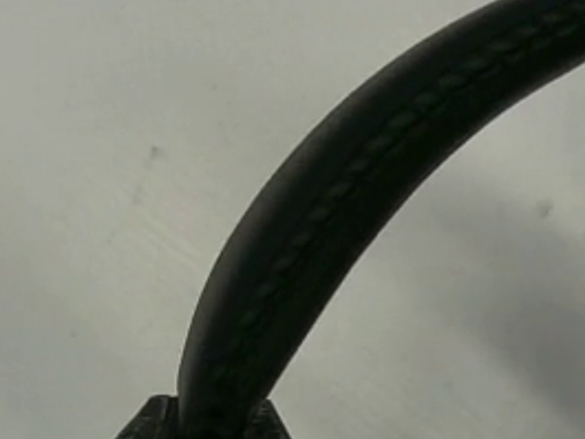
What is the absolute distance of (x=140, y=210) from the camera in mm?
318

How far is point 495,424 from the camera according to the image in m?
0.301

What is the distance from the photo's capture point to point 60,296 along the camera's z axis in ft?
1.016

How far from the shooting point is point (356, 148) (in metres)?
0.115

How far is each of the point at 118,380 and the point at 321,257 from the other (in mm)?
205

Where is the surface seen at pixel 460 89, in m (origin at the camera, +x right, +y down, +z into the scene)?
(0.022, -0.017, 0.117)

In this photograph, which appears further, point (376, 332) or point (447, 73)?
point (376, 332)

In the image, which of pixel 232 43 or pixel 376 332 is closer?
pixel 376 332

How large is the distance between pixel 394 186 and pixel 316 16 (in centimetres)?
23.2

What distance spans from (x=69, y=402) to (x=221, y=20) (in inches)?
6.04

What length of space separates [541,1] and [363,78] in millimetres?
211

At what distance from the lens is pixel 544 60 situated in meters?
0.119

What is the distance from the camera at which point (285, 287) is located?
0.378 feet

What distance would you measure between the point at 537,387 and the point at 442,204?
2.90 inches

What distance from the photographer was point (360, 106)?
0.384 ft

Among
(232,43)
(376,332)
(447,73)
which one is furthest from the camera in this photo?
(232,43)

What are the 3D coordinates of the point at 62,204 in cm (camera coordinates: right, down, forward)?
(-8.5, -0.5, 31.8)

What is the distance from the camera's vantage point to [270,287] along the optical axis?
0.115 m

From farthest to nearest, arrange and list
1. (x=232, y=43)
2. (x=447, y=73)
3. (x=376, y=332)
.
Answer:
(x=232, y=43)
(x=376, y=332)
(x=447, y=73)

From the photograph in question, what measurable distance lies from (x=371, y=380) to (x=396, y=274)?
0.039 metres

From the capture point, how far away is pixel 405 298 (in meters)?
0.311

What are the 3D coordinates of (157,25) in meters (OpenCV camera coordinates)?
(-0.051, -0.073, 0.335)
